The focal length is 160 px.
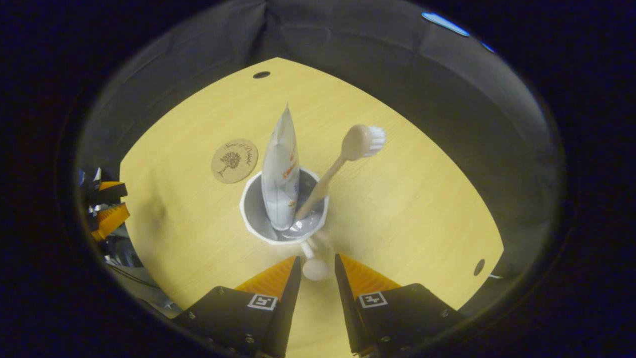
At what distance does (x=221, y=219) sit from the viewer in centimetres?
22.4

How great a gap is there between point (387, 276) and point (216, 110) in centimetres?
55.0

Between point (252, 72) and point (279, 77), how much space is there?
130mm

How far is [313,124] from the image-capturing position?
0.30 metres

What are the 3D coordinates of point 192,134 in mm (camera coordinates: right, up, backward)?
(-311, 129, -294)

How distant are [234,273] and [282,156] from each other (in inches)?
9.36

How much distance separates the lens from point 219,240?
20.9cm

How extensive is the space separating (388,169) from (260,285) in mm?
270

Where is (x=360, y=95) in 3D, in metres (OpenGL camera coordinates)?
(0.107, 0.241, -0.348)

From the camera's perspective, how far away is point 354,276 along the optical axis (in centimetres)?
9.8

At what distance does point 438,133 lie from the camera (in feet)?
0.99

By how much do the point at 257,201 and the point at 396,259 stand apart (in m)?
0.23

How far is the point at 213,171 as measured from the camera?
0.840 ft

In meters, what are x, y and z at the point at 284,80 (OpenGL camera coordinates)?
(-0.095, 0.319, -0.368)

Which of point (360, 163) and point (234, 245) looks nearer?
point (234, 245)

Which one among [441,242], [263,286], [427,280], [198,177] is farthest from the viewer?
[198,177]

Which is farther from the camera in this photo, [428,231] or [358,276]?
[428,231]

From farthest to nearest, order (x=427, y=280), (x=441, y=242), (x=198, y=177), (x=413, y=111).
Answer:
(x=413, y=111) → (x=198, y=177) → (x=441, y=242) → (x=427, y=280)

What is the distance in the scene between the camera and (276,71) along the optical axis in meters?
0.39

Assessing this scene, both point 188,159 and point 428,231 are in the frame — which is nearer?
point 428,231

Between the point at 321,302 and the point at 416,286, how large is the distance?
188 mm

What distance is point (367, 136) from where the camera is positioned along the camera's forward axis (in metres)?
0.06

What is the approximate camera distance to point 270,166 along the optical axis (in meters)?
0.10
